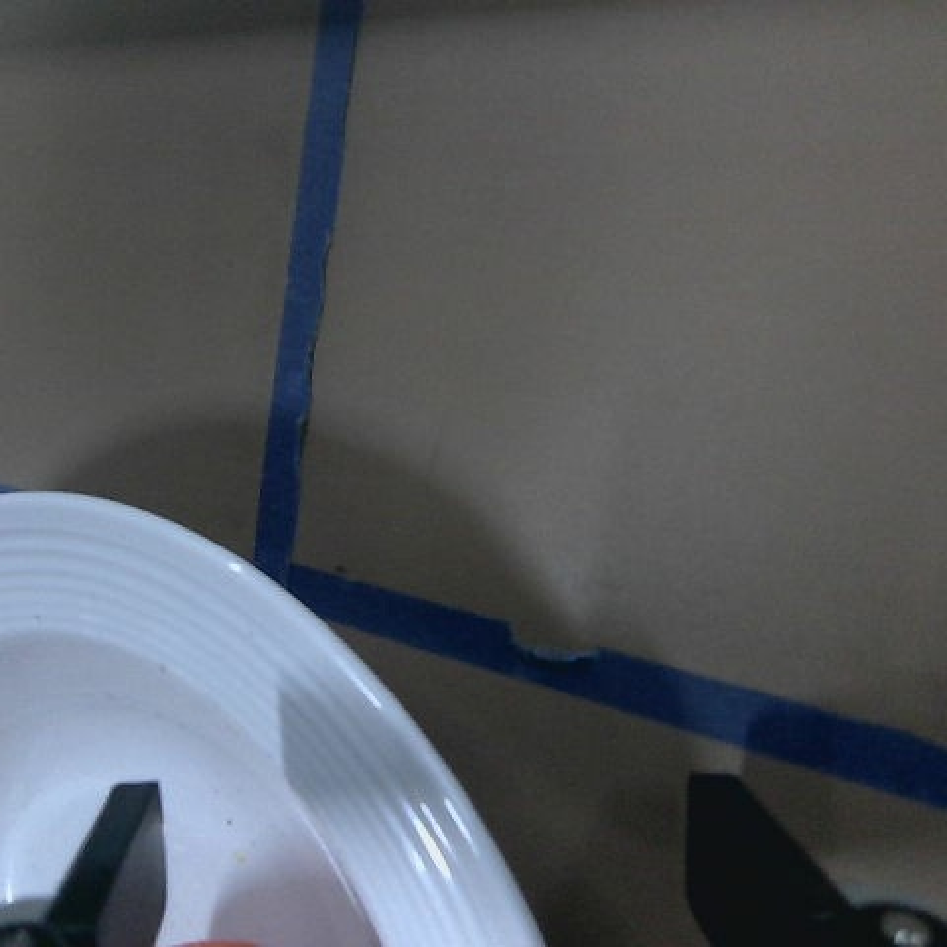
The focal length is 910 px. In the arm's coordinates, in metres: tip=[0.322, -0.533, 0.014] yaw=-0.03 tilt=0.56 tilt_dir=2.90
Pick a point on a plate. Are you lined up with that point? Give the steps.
Plate: pixel (34, 652)
Spot straight below the gripper: (420, 810)
Error right in the picture ≈ -0.087 m
Error up in the picture ≈ 0.022 m
Picture right, in the arm's axes = (cos(yaw), sin(yaw)) = (cos(-0.03), sin(-0.03)) = (1.000, -0.030)
Picture up, in the arm's axes = (-sin(yaw), cos(yaw)) = (0.030, 1.000)
Move = error right × picture right + error up × picture up = -0.087 × (1.000, -0.030) + 0.022 × (0.030, 1.000) = (-0.086, 0.025) m
Target = tip + move = (0.322, -0.533) + (-0.086, 0.025) = (0.236, -0.508) m
Length of the move = √((-0.086)² + 0.025²) = 0.090 m
Lined up (within 0.02 m)? 0.090 ≥ 0.02, so no
